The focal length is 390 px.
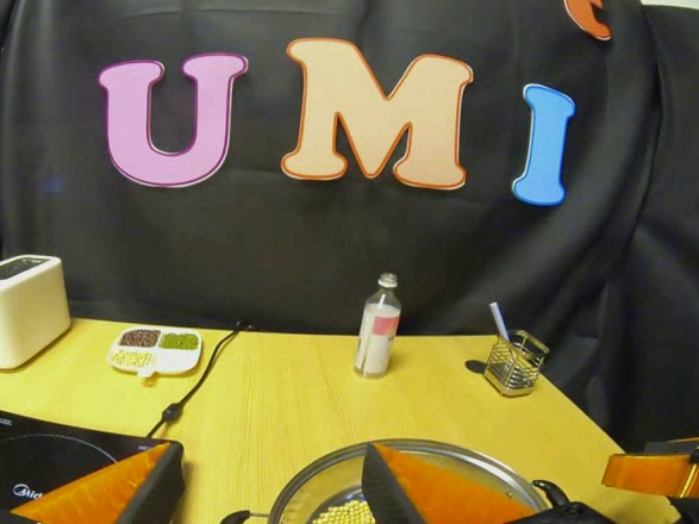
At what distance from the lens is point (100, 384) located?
1.463ft

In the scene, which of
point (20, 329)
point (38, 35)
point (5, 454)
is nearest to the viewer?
point (5, 454)

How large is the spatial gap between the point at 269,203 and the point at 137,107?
33.9 centimetres

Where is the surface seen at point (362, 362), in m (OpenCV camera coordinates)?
(0.025, 0.185, 0.604)

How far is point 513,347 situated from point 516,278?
0.262m

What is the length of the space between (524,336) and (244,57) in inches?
29.68

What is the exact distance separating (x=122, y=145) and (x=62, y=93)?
21.4 cm

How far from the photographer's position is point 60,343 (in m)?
0.522

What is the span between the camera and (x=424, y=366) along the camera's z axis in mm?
662

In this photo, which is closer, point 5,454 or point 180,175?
point 5,454

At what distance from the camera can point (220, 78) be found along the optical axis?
588 mm

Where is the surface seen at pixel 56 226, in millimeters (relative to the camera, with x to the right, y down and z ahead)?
(-604, -98, 624)

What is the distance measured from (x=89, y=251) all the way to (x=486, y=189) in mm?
816

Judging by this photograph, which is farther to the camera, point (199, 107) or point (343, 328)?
point (343, 328)

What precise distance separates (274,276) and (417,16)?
660 millimetres

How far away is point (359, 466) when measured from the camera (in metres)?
0.310

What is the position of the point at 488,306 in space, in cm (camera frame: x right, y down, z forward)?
(31.2, 10.5, 80.3)

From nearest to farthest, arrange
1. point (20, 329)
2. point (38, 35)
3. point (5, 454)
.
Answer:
point (5, 454)
point (20, 329)
point (38, 35)

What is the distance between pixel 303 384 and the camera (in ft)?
1.825

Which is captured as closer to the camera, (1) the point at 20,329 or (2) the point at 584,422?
(1) the point at 20,329

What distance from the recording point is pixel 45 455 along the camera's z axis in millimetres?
234

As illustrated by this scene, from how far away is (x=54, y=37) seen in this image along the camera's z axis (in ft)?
1.630

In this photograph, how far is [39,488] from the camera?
7.53 inches
